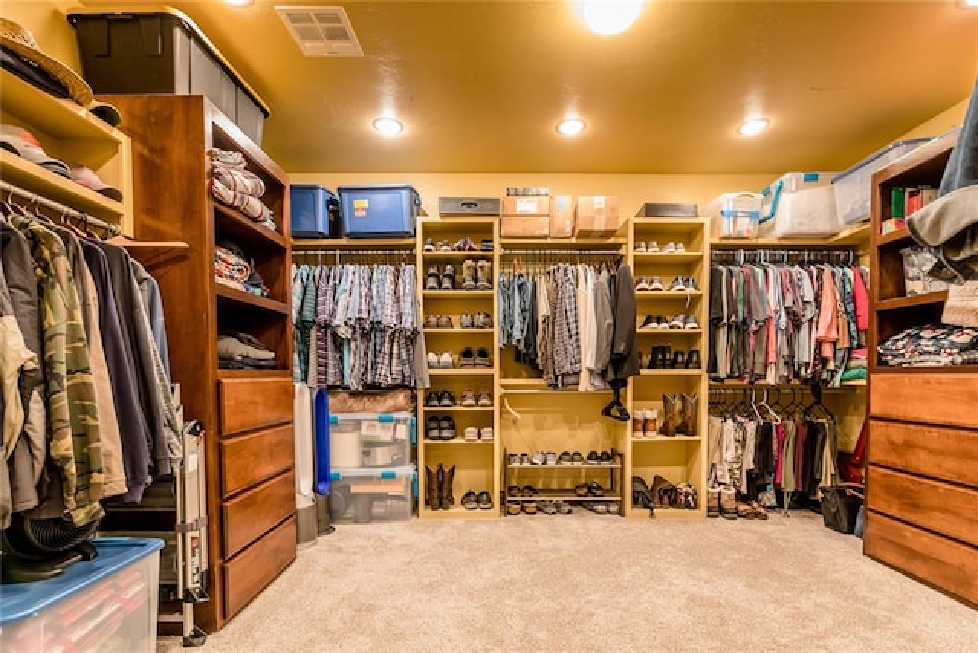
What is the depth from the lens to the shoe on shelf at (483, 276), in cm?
277.9
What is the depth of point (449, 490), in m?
2.750
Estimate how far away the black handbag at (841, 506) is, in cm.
244.5
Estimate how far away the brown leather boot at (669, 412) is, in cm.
280.3
